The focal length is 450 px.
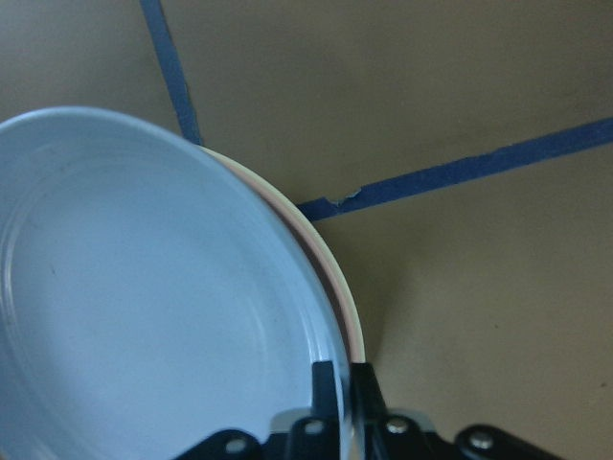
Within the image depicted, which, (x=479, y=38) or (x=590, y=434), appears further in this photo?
(x=590, y=434)

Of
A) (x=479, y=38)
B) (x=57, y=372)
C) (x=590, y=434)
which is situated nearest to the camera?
(x=479, y=38)

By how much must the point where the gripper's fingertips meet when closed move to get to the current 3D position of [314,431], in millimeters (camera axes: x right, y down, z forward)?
(-10, -7, -49)

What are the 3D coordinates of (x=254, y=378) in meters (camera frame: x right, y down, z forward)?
(-0.025, 0.068, 0.205)

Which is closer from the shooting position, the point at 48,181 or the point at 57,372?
the point at 48,181

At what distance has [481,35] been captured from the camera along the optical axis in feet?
0.594

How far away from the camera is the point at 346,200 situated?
0.205 m

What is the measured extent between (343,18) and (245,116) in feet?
0.199

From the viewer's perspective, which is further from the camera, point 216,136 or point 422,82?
point 216,136

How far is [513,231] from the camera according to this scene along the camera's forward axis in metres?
0.193

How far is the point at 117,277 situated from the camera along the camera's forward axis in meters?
0.213

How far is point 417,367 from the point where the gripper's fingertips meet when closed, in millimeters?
67

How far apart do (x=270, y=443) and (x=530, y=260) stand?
5.46 inches

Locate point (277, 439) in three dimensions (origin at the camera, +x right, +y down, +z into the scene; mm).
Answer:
(-8, 55, 116)

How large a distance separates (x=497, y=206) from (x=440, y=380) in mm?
87

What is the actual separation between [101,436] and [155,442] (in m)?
0.031

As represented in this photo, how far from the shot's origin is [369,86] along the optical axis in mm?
194

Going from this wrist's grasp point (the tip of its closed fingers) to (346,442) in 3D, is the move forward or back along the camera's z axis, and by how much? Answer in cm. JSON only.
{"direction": "back", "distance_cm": 2.1}

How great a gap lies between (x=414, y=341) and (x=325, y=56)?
0.449ft

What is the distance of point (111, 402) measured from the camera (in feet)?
0.745

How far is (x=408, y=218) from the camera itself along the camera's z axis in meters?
0.201

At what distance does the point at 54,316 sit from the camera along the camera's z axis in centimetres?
22.2

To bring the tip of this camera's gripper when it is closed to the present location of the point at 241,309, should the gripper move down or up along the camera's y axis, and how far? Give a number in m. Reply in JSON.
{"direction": "up", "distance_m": 0.022}

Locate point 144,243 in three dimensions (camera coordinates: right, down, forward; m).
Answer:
(-0.075, 0.006, 0.204)

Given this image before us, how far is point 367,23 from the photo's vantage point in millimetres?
189

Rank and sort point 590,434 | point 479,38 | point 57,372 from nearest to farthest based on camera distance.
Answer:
point 479,38 → point 590,434 → point 57,372
